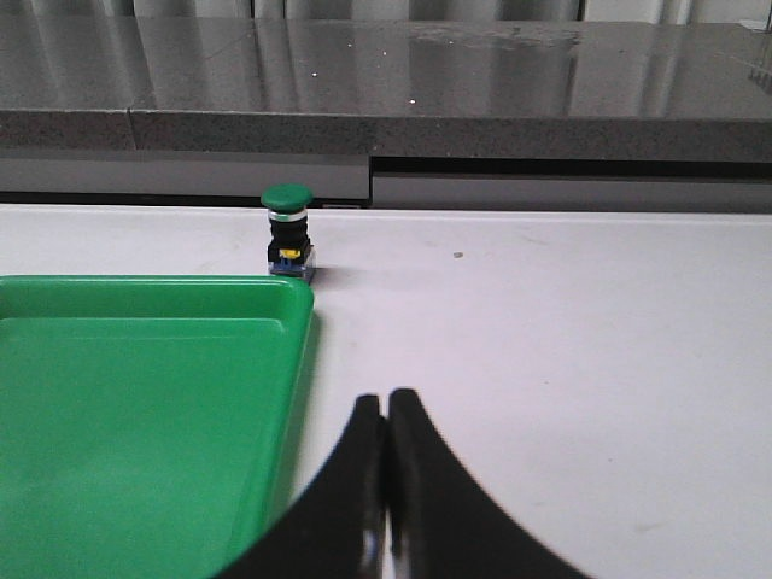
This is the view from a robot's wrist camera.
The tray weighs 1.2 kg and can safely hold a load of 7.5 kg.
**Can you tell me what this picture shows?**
A green tray and a small black object with a round green top sit on a white surface in front of a dark speckled counter, with a dark gripper tip poking in from below.

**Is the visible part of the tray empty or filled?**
The visible part of the tray is empty.

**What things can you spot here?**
Green tray, small black object with a green top, white surface, dark stone counter, dark gripper tip

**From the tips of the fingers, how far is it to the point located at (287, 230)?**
343 millimeters

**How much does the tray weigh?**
The tray weighs 1.2 kg.

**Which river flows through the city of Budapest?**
The Danube

